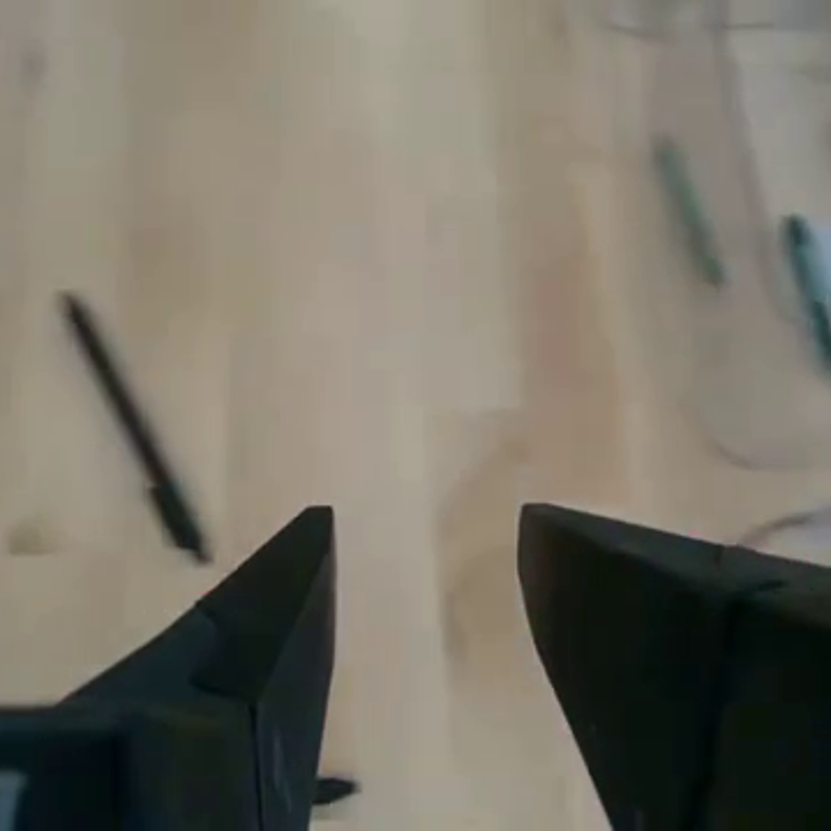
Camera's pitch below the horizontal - 73 degrees
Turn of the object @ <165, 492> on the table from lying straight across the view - 60 degrees
